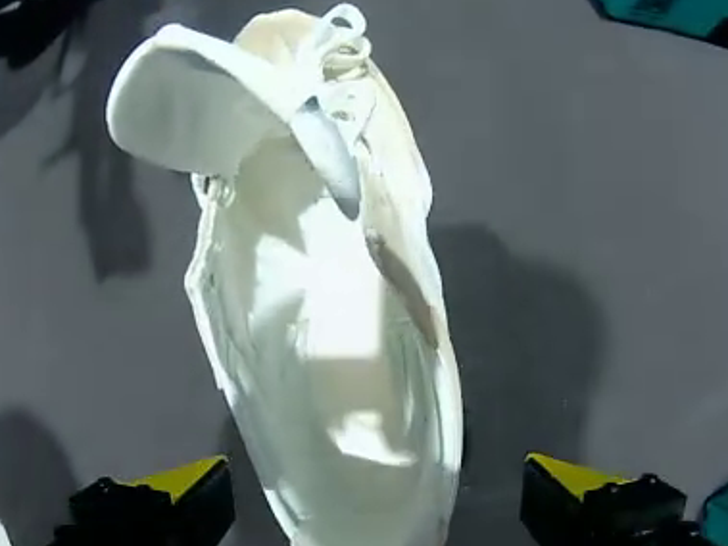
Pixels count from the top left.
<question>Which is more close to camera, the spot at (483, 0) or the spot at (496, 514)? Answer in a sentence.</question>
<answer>That would be the spot at (496, 514).</answer>
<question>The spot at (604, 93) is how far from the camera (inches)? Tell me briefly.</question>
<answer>About 9.4 inches from the camera.</answer>
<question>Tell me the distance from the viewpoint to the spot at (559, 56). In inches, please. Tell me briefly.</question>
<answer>About 9.6 inches from the camera.</answer>
